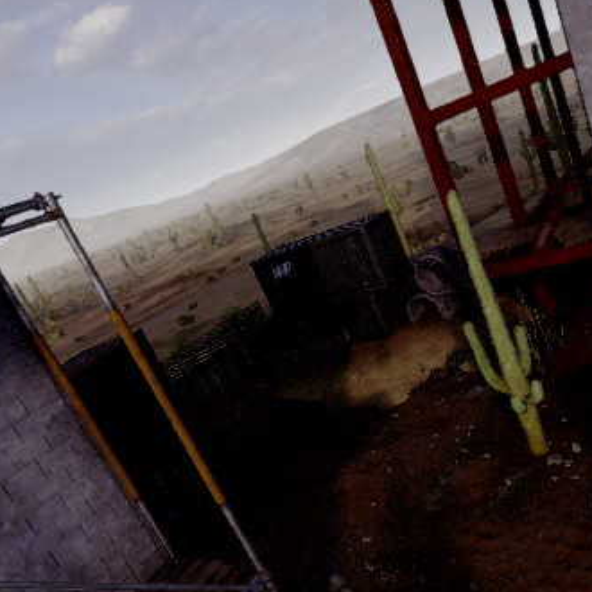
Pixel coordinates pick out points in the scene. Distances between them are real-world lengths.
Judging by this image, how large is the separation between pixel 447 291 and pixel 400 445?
846 cm

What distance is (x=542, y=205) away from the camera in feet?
61.8

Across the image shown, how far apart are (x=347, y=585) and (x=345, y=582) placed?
0.13 m

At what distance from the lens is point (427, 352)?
67.1ft

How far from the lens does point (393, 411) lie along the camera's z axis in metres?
18.0

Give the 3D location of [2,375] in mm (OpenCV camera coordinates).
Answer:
(-2815, 825, 6162)

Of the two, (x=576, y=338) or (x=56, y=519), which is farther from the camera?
(x=576, y=338)

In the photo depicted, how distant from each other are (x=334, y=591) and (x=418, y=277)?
1426 cm

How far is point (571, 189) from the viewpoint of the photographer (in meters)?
19.5

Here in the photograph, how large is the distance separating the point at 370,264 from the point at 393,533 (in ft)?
40.7

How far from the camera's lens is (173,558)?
668cm

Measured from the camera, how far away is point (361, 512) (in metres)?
13.5

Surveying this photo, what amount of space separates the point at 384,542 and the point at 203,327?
163 feet

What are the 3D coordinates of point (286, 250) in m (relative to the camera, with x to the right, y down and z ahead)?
(-0.18, -1.86, 25.10)

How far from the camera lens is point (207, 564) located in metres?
6.31

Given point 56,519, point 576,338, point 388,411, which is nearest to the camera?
point 56,519

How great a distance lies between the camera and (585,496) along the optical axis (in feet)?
34.2

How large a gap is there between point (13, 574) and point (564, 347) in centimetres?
1368

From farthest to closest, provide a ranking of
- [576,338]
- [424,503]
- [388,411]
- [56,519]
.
[388,411], [576,338], [424,503], [56,519]

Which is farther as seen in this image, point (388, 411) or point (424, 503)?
point (388, 411)

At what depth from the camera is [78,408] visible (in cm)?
634

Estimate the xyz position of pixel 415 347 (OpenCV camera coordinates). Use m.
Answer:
(4.66, 1.99, 21.22)
